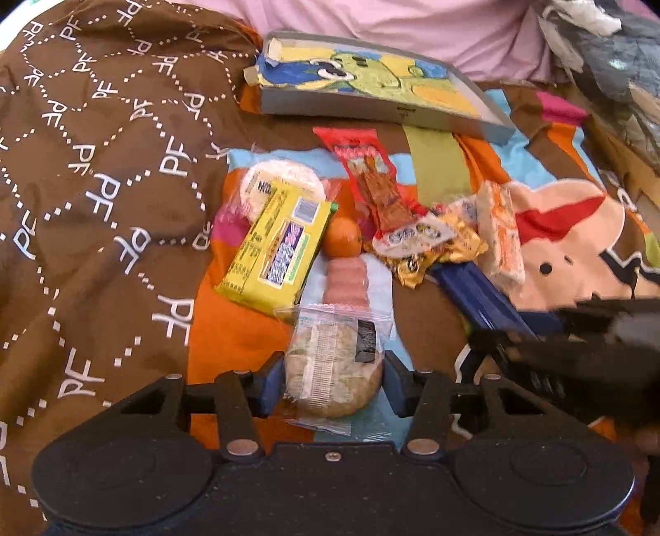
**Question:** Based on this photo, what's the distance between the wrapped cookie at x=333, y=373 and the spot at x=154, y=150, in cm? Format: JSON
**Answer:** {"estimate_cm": 22.0}

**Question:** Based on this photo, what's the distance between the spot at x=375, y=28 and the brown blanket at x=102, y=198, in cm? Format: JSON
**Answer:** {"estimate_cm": 50.8}

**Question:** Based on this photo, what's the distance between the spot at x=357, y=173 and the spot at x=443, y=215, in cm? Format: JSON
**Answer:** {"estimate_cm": 9.1}

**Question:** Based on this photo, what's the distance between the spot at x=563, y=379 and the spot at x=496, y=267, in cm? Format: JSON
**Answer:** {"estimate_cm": 15.4}

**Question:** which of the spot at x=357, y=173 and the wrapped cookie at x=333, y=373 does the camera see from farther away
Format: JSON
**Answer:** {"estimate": "spot at x=357, y=173"}

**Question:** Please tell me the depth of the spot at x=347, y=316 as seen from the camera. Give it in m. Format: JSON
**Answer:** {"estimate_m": 0.147}

